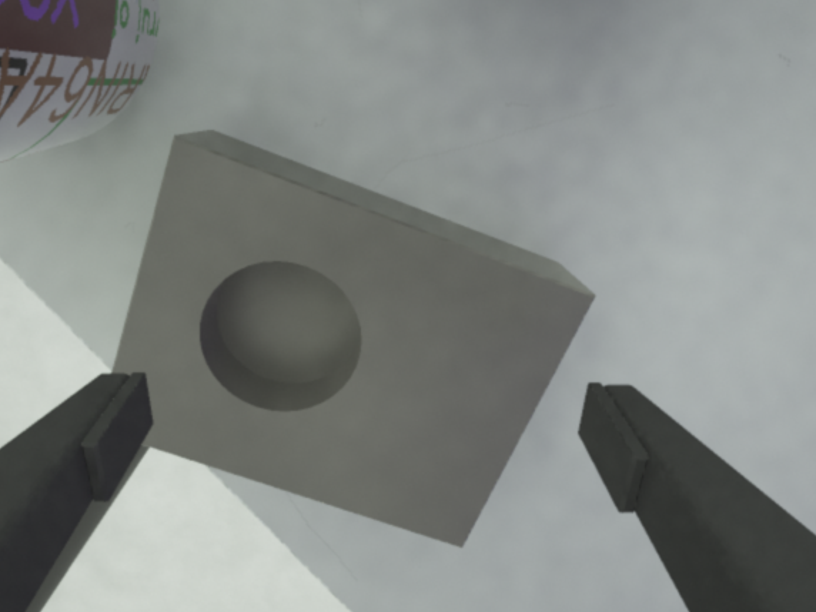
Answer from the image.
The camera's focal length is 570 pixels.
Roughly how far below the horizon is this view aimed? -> 70 deg.
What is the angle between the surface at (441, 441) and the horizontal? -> 0 deg.
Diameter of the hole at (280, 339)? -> 33 millimeters.
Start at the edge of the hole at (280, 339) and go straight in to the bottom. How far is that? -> 13 millimeters.
